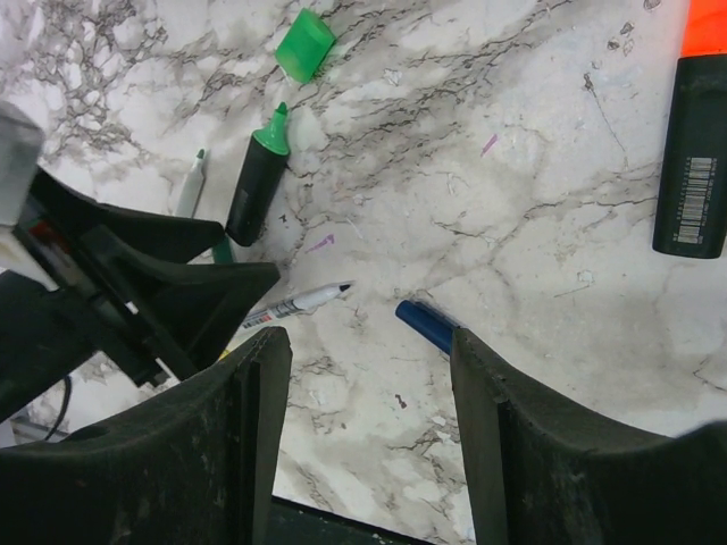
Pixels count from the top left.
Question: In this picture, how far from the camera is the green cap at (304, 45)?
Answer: Maybe 10.7 inches.

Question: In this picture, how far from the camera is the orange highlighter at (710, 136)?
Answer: Maybe 6.7 inches.

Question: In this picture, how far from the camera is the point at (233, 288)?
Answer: Maybe 11.1 inches.

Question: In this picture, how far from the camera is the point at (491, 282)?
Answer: Maybe 9.7 inches.

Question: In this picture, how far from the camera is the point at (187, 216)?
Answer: Maybe 14.7 inches.

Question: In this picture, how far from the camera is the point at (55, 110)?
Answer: Maybe 18.3 inches.

